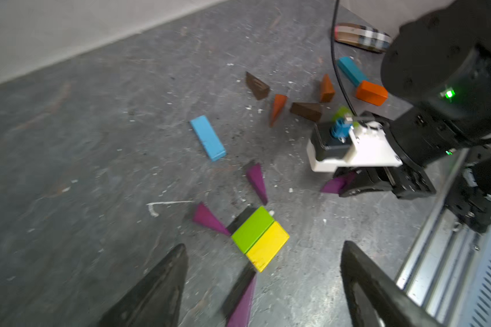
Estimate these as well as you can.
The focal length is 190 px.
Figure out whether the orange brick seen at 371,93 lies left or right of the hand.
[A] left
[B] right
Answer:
[B]
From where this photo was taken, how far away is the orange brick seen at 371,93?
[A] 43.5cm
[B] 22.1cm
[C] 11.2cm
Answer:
[A]
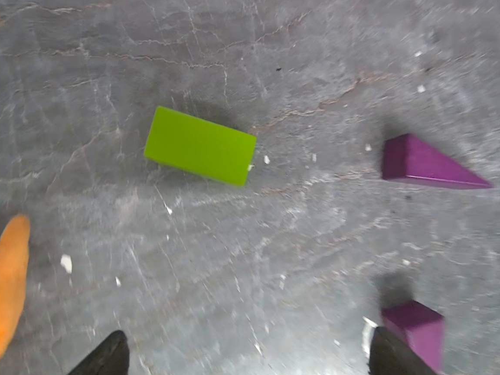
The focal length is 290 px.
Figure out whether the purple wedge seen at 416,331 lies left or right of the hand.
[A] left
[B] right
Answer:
[B]
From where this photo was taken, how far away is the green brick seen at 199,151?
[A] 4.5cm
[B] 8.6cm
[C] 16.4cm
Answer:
[C]
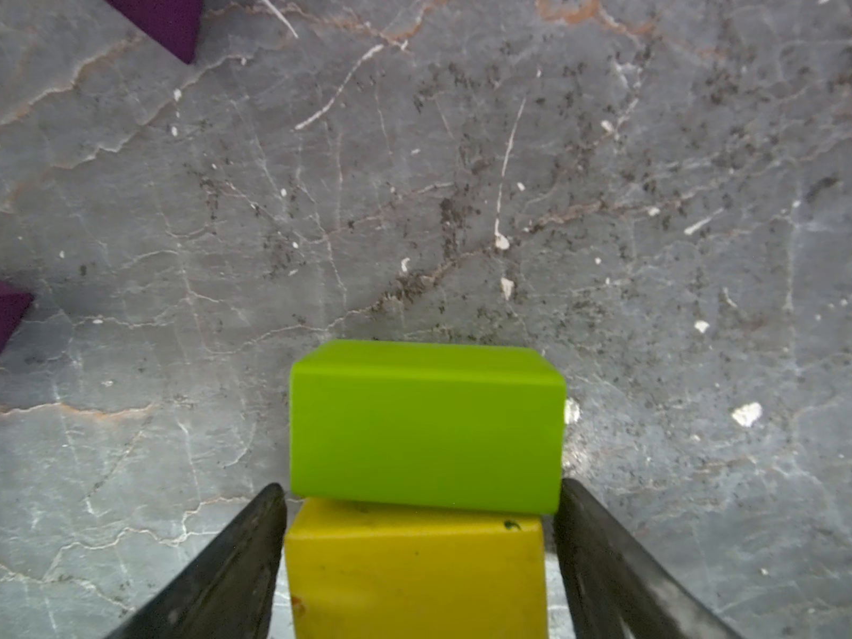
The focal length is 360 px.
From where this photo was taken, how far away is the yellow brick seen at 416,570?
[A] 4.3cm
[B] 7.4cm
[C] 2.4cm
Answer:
[B]
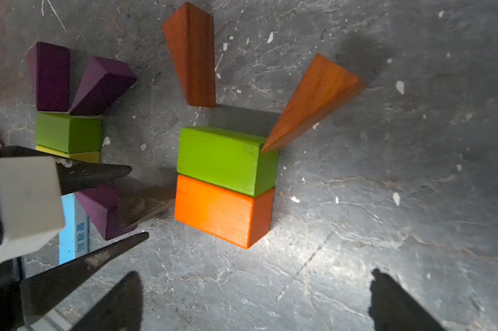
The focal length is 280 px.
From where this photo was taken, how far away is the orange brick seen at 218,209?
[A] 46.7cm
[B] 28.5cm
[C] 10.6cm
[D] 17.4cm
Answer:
[D]
